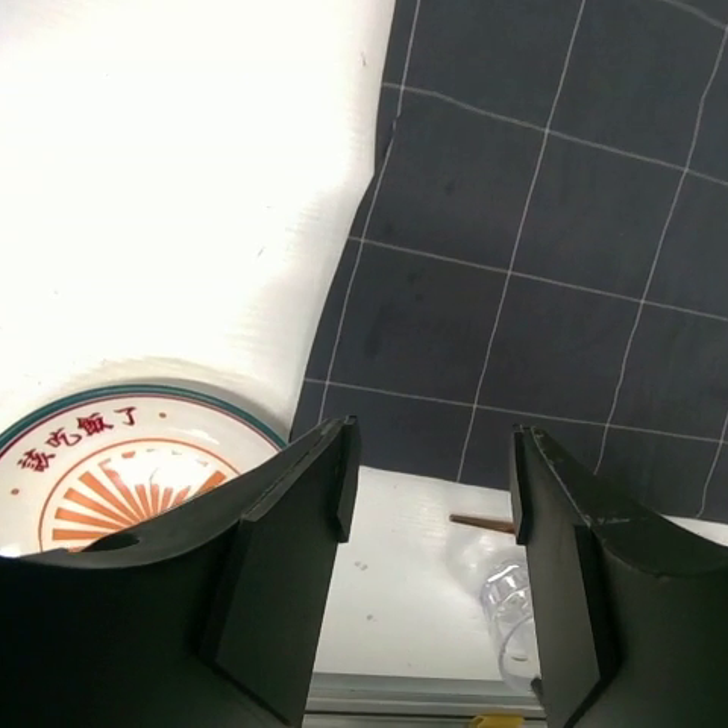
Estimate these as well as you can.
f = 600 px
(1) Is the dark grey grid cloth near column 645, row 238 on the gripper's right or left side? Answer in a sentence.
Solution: To line up with the dark grey grid cloth, the gripper must shift right.
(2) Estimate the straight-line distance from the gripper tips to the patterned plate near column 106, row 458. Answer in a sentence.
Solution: Measured at the fingertips, my distance to the patterned plate is 27.6cm.
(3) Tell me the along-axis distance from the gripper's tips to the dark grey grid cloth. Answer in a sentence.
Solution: The forward offset of the dark grey grid cloth from the gripper's fingertips along the gripper's pointing direction is 23.3cm.
